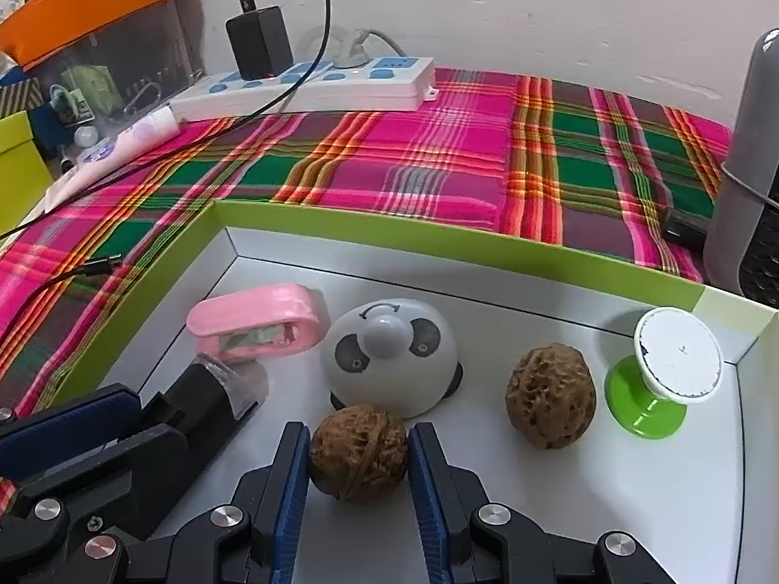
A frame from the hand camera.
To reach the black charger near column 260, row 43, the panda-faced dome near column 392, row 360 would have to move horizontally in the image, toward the left.
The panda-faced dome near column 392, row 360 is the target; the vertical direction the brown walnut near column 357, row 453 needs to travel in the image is up.
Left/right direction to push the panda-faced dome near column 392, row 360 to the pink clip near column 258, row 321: left.
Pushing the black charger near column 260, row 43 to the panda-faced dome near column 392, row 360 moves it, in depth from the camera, closer
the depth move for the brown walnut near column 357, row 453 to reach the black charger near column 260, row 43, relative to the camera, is farther
